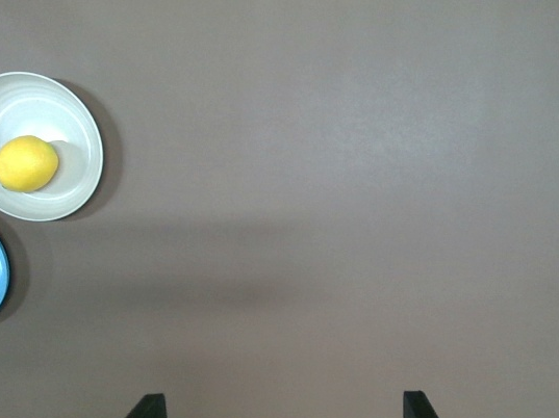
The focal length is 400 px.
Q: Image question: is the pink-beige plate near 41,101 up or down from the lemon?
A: Up
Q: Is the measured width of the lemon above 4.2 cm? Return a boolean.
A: True
